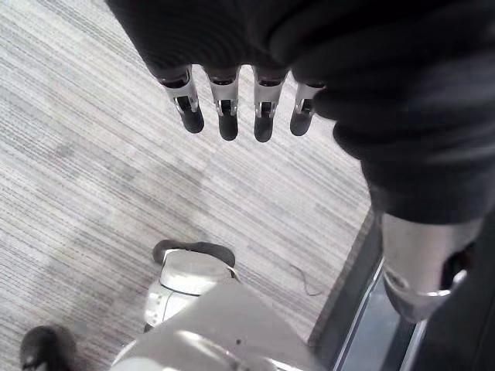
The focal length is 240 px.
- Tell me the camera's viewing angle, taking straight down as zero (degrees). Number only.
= 13
